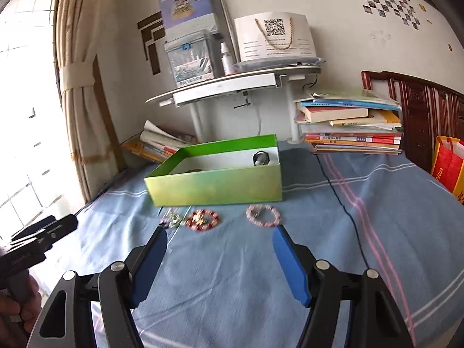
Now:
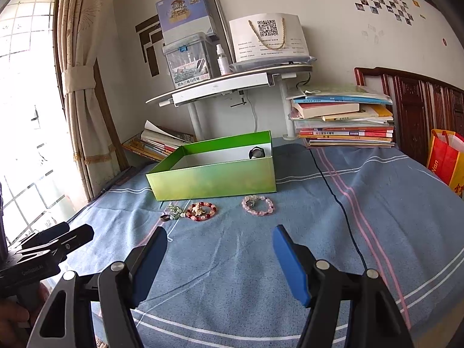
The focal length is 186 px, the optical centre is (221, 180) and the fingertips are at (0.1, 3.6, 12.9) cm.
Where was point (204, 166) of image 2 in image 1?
[205, 172]
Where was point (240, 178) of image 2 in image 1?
[244, 185]
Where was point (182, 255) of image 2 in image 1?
[182, 269]
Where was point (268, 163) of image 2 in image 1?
[275, 169]
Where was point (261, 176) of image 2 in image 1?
[266, 183]
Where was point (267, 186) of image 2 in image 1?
[273, 194]
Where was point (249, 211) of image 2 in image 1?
[254, 222]
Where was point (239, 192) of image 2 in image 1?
[243, 200]
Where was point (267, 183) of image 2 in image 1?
[273, 192]
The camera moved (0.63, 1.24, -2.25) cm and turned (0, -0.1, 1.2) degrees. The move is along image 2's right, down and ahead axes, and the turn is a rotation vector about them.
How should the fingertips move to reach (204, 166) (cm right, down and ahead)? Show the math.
Same point in image 1: (205, 172)
Lens distortion: small
With the camera's turn undone = (205, 172) rotated by (0, 0.1, -1.2) degrees = (205, 172)
Parallax in y = 172 − 166 = 6 px, too small to triangulate
Estimated depth ≈ 35.1 cm
Right of the camera = (x − centre x) × depth / focal length = (204 − 221) × 35.1 / 186 = -3.2 cm
Down from the camera = (y − centre y) × depth / focal length = (166 − 180) × 35.1 / 186 = -2.6 cm
Offset = (right, down, depth) − fingertips = (-3.2, -2.6, 35.1) − (0.1, 3.6, 12.9) = (-3.3, -6.2, 22.2) cm
Would closing now pinch that exact spot? no
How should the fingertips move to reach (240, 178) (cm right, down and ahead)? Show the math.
Same point in image 1: (244, 185)
Lens distortion: small
With the camera's turn undone = (244, 185) rotated by (0, 0.1, -1.2) degrees = (244, 185)
Parallax in y = 185 − 178 = 7 px, too small to triangulate
Estimated depth ≈ 34.5 cm
Right of the camera ≈ 3.7 cm
Down from the camera ≈ -0.4 cm
Offset = (right, down, depth) − fingertips = (3.7, -0.4, 34.5) − (0.1, 3.6, 12.9) = (3.6, -4.0, 21.6) cm
Would closing now pinch that exact spot? no
